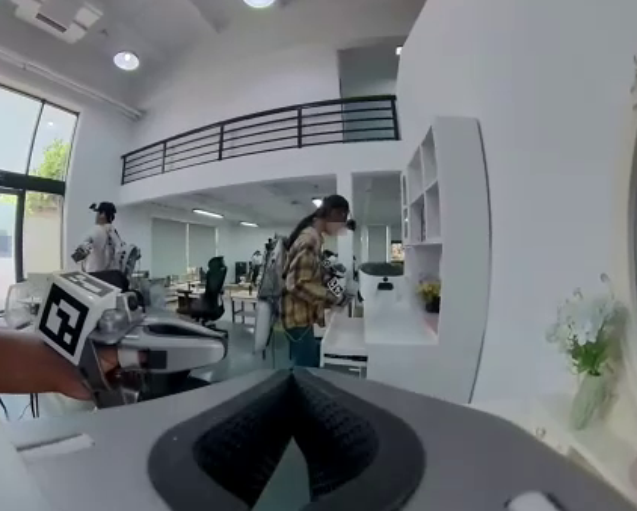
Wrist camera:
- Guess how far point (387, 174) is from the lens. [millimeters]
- About 3450 millimeters.
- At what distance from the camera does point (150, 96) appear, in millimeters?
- The depth is 3802 millimeters.
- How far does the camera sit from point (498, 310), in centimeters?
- 92.1 centimeters.
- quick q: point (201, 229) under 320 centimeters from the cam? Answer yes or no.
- no
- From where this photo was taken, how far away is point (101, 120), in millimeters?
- About 3161 millimeters.
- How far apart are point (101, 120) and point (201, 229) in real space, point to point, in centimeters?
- They're about 372.2 centimeters apart.
